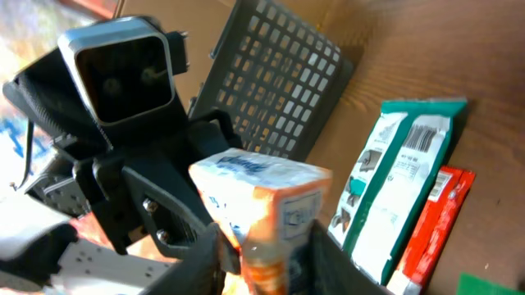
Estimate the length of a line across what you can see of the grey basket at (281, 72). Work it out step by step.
Actual size ≈ 27.3 cm
Opposite edges: (214, 51), (330, 111)
Apparent size = √((330 - 214)² + (111 - 51)²) = 131 px
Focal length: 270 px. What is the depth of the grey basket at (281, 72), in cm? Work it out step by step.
Depth = focal length · actual size / apparent size = 270 · 27.3 / 131 = 56.3 cm
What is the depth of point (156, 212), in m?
0.143
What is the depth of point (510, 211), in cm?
22.0
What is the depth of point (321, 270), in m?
0.068
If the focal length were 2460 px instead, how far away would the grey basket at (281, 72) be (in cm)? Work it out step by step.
Depth = focal length · actual size / apparent size = 2460 · 27.3 / 131 = 512.7 cm
